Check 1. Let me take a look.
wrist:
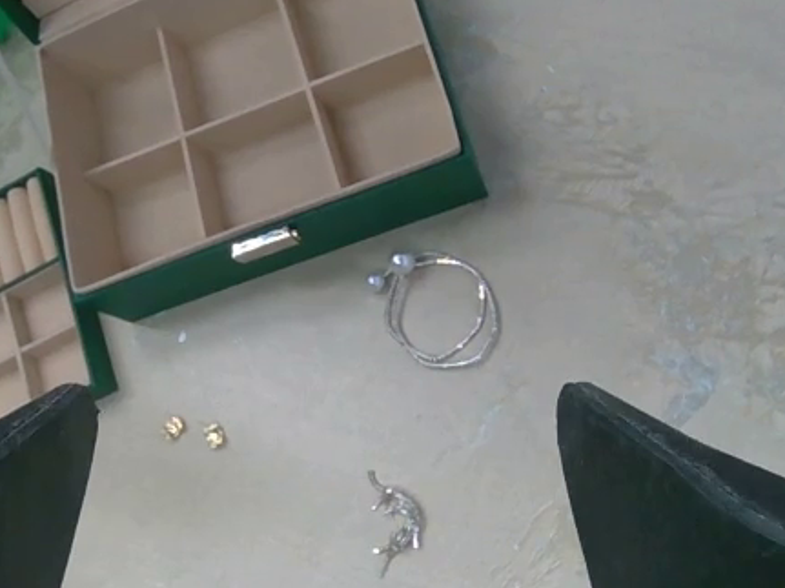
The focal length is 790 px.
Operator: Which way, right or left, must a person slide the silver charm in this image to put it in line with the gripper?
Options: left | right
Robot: left
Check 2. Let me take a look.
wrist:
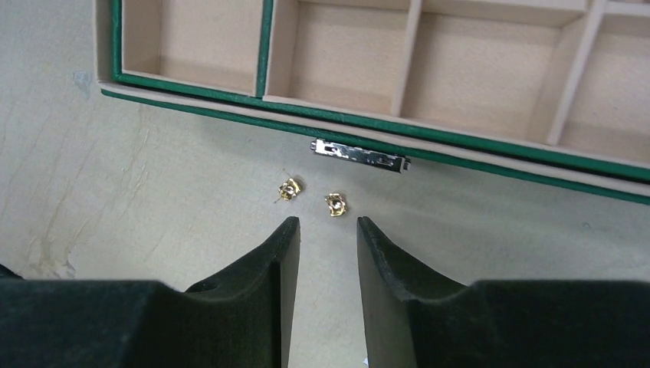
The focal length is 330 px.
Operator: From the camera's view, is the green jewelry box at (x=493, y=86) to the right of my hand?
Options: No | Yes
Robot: Yes
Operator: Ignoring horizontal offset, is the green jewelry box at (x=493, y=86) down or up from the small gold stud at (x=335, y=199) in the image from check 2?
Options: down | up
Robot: up
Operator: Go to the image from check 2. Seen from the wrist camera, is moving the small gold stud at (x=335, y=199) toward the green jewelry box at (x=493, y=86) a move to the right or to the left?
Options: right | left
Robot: right
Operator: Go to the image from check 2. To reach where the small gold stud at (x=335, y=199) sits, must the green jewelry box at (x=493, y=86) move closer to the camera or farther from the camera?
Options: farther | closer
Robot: farther
